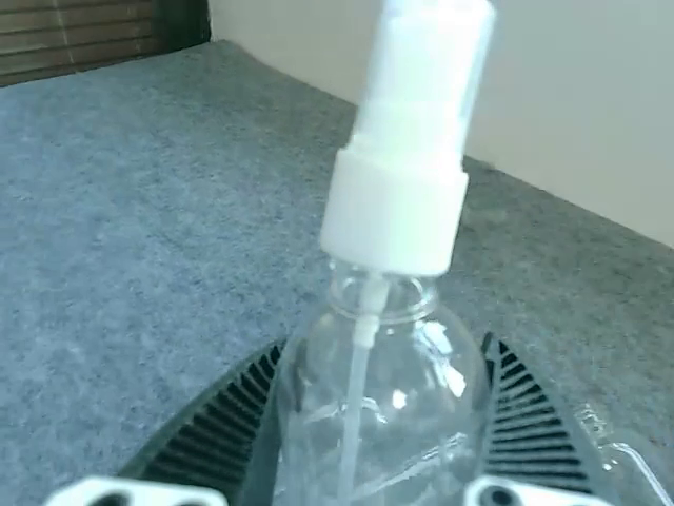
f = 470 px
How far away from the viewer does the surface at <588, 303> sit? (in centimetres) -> I'd say 34.5 cm.
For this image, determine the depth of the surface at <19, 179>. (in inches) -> 16.2 in or so.
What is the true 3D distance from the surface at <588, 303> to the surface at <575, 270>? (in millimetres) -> ~34 mm
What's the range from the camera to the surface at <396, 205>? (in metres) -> Looks like 0.077 m.
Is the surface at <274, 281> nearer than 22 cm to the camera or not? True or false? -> false
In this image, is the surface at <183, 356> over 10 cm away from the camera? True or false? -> true
